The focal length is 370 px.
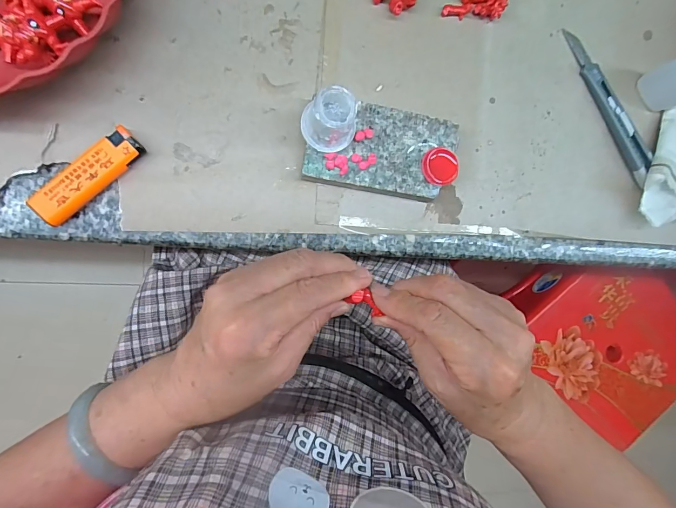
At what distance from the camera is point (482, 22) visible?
0.295m

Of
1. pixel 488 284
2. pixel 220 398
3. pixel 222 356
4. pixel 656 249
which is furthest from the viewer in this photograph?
pixel 488 284

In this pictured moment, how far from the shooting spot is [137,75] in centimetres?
26.0

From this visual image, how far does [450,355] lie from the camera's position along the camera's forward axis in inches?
7.50

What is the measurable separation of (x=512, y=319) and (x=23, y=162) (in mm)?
328

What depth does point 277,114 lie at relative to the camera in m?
0.276

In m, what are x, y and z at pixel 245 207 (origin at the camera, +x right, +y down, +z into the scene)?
(-0.069, -0.034, 0.274)

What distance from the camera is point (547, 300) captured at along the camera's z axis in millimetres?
594

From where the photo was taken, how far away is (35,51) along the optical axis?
233 mm

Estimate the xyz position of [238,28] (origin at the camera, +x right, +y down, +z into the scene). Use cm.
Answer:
(-7.4, -16.6, 27.1)

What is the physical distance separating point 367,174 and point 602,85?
0.719ft

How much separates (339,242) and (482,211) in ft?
0.394

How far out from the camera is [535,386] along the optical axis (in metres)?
0.237

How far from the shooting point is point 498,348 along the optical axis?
188 mm

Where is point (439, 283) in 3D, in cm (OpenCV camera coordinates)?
(5.7, 1.7, 20.5)

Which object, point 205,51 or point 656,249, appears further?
point 656,249

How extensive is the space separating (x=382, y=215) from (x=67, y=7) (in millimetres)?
251

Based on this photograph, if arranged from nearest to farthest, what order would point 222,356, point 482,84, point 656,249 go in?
point 222,356, point 482,84, point 656,249

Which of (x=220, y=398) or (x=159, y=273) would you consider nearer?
(x=220, y=398)

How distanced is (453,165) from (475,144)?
42 mm

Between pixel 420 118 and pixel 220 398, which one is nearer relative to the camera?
pixel 220 398

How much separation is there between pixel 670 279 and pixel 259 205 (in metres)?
1.572

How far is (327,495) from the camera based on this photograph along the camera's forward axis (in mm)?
194
